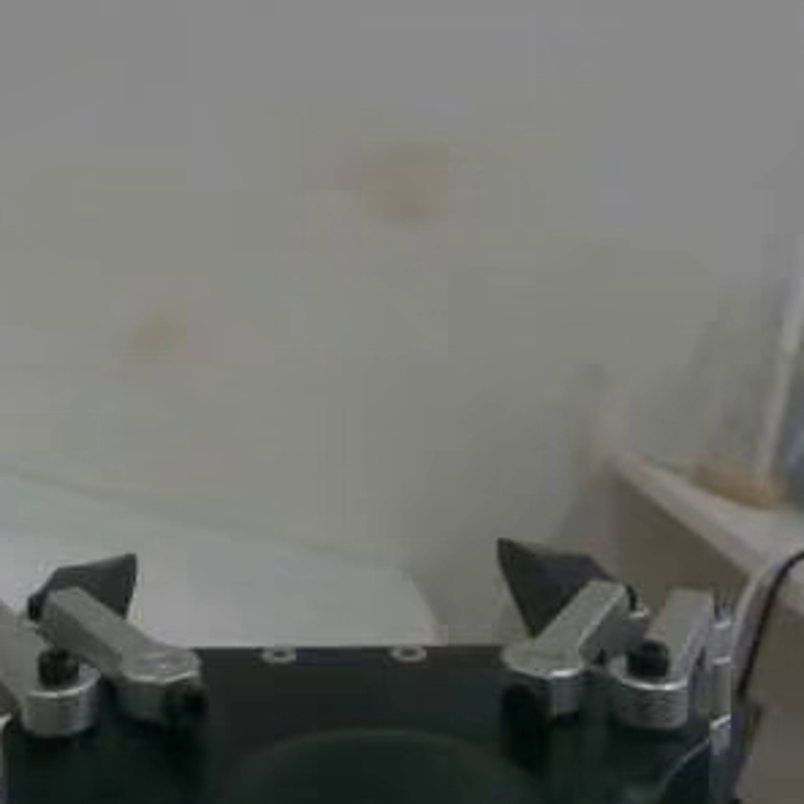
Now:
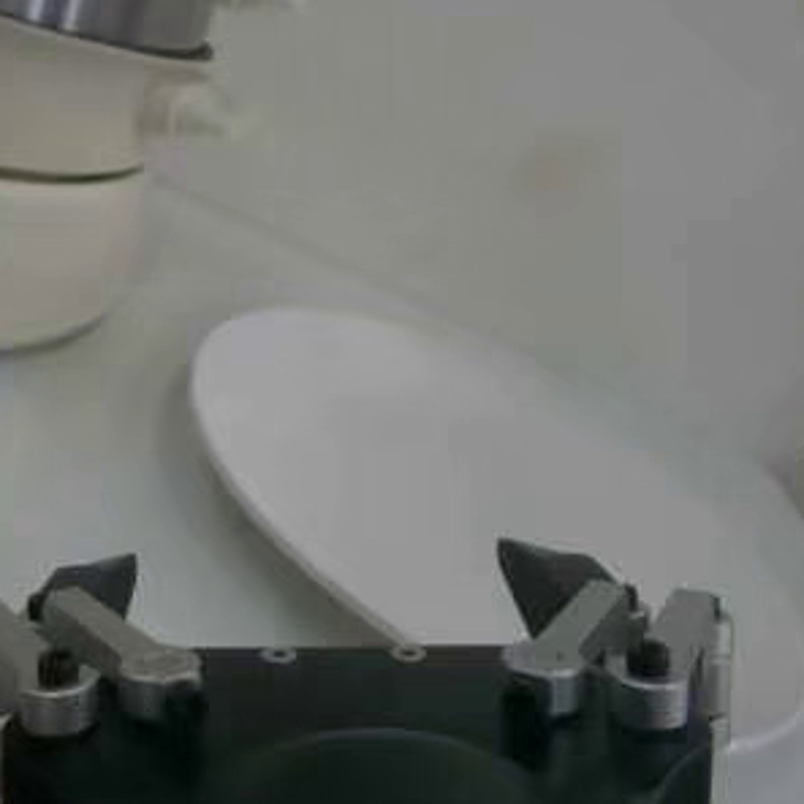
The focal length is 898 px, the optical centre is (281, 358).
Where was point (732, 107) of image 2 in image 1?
[308, 268]
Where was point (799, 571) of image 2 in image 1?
hidden
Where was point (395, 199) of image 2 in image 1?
[26, 389]
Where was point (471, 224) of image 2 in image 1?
[103, 402]
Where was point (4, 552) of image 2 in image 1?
out of view
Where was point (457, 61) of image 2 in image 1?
[59, 256]
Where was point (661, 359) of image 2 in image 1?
[301, 496]
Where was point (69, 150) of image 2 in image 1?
out of view
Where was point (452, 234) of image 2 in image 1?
[87, 414]
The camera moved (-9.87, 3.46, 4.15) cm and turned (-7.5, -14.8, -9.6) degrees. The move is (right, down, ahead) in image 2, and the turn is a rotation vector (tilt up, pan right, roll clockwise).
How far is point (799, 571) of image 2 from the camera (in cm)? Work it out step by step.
Match in image 1: hidden, so can't triangulate
Estimated depth ≈ 54.4 cm
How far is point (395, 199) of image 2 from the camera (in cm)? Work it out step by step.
Match in image 1: (26, 389)
Lens distortion: small
With the camera's turn undone = (26, 389) rotated by (7.5, 14.8, 9.6) degrees = (271, 250)
Disparity in x = 271 − 395 = -124 px
Pixels from centre = 271 − 281 = -10 px
Depth = (focal length × move right − pixels from centre × move ahead) / disparity = (898 × (-9.87) − (-10) × 4.15) / (-124) = (-8863.26 − (-41.5)) / (-124) = -8821.76 / (-124) = 71.1 cm
